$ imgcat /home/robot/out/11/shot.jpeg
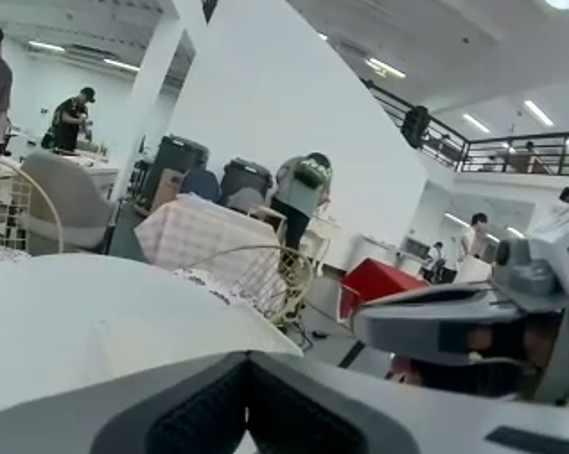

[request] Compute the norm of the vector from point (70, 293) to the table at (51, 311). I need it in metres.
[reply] Around 0.06 meters, point to point.
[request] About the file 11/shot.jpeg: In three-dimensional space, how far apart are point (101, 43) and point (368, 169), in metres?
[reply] About 5.57 meters.
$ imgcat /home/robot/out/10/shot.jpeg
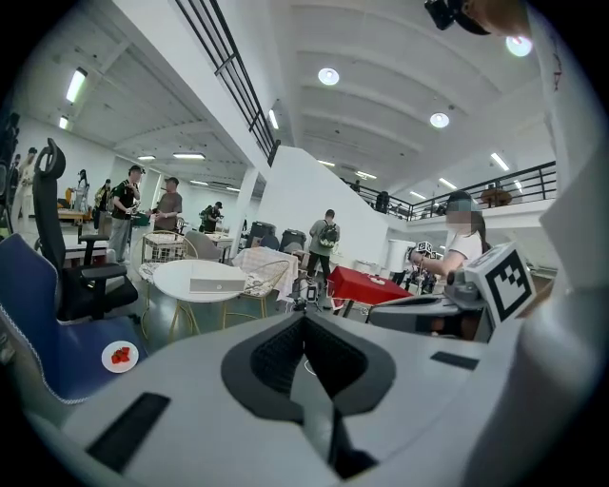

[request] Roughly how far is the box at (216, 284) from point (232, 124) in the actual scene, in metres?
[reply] They're about 2.73 meters apart.
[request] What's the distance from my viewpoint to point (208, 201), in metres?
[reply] Close to 5.77 meters.
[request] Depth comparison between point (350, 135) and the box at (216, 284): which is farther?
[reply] I think point (350, 135).
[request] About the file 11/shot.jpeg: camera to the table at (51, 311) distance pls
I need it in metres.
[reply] Approximately 0.30 meters.
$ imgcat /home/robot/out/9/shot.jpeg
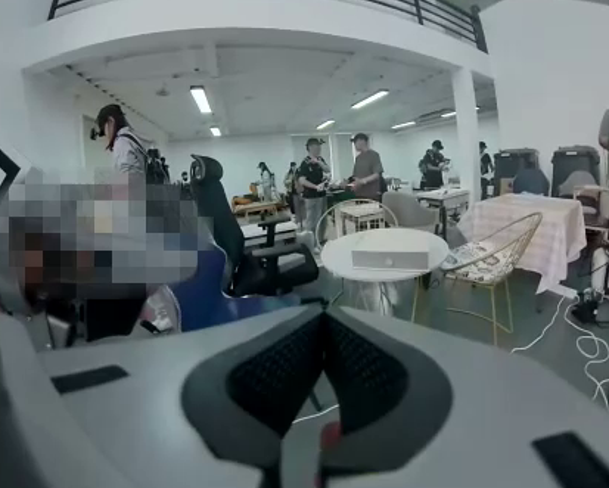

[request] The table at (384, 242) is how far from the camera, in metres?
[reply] Somewhere near 0.72 meters.
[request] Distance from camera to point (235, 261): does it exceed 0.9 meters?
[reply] Yes.
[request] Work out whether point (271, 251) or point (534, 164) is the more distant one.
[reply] Point (534, 164).
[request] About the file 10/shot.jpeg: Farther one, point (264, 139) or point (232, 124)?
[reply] Point (264, 139) is more distant.
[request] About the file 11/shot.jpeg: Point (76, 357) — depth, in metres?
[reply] 0.26 meters from the camera.
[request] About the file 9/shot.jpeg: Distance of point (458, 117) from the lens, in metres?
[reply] 2.49 meters from the camera.
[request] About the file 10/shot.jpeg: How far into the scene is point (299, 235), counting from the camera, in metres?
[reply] Point (299, 235) sits about 3.42 meters away.
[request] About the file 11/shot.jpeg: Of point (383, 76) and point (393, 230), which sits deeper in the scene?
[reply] Point (383, 76) is more distant.
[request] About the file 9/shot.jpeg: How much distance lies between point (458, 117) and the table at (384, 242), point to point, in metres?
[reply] Around 3.26 meters, point to point.
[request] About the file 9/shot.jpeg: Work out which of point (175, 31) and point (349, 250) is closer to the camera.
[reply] The nearer one is point (349, 250).
